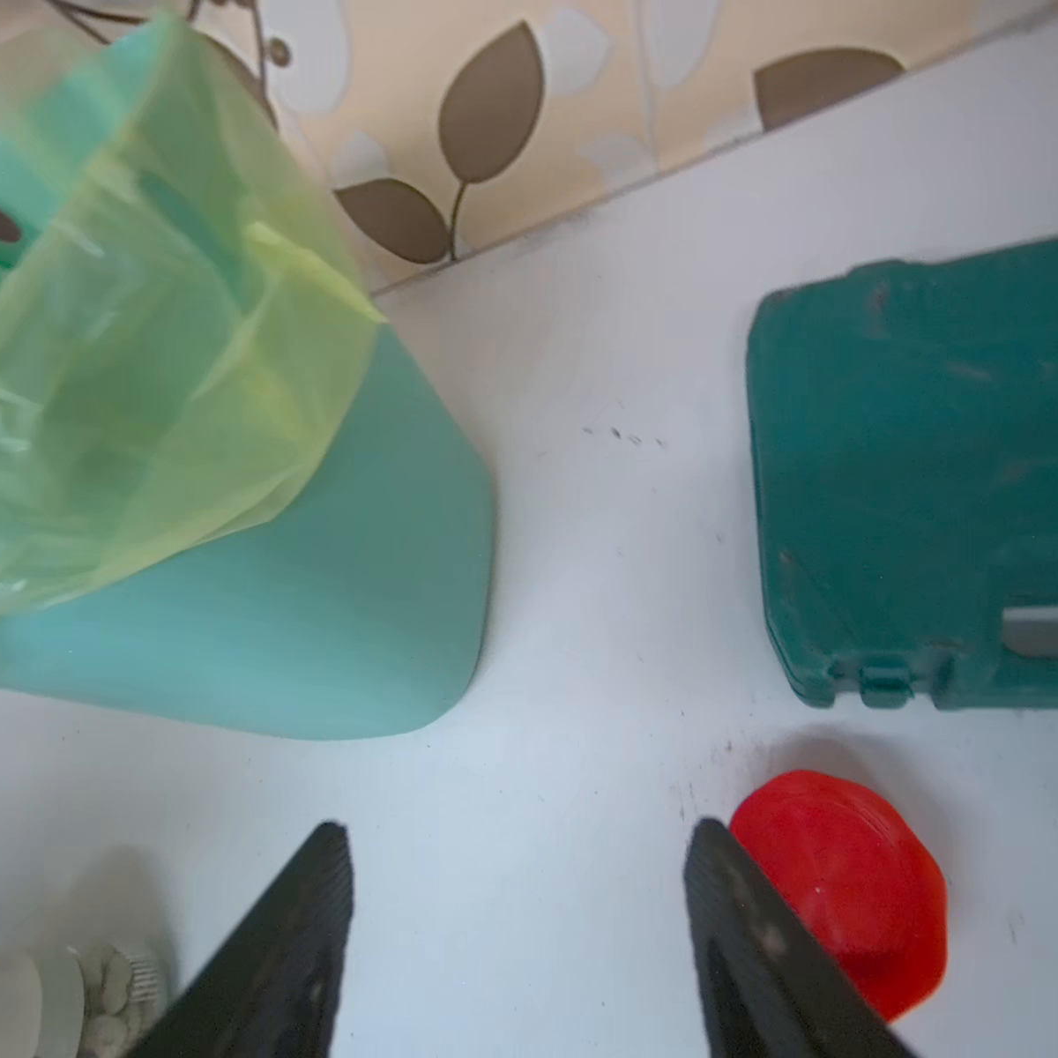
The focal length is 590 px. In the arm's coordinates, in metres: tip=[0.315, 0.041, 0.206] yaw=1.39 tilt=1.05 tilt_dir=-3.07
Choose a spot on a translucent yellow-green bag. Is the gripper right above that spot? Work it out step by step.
Translucent yellow-green bag: pixel (51, 387)
Where the gripper would land: (705, 882)
Offset right in the picture ≈ -0.093 m
Offset up in the picture ≈ 0.086 m
Picture right, in the arm's axes = (cos(yaw), sin(yaw)) = (cos(1.39), sin(1.39)) = (0.180, 0.984)
Picture up, in the arm's axes = (-sin(yaw), cos(yaw)) = (-0.984, 0.180)
Move = offset right × picture right + offset up × picture up = -0.093 × (0.180, 0.984) + 0.086 × (-0.984, 0.180) = (-0.101, -0.076) m
Target = tip + move = (0.315, 0.041) + (-0.101, -0.076) = (0.214, -0.035) m
Distance to move = √((-0.101)² + (-0.076)²) = 0.126 m
Lined up (within 0.02 m)? 0.126 ≥ 0.02, so no
